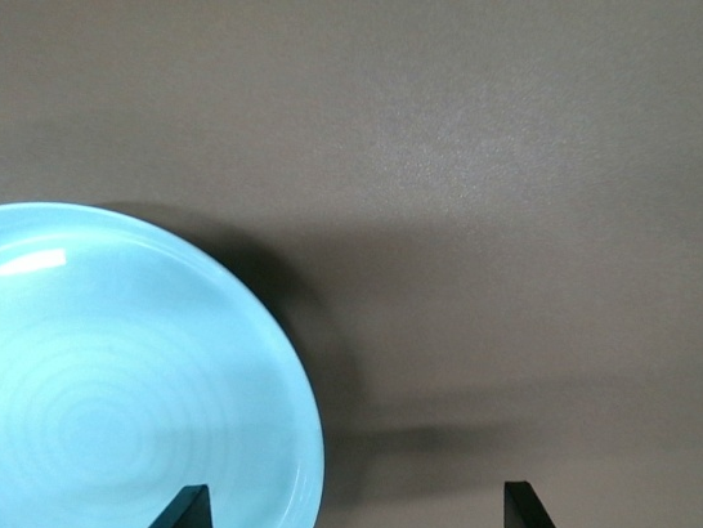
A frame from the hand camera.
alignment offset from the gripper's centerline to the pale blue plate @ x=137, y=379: left 8.8 cm, up 2.9 cm
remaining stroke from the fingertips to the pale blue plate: 3.4 cm
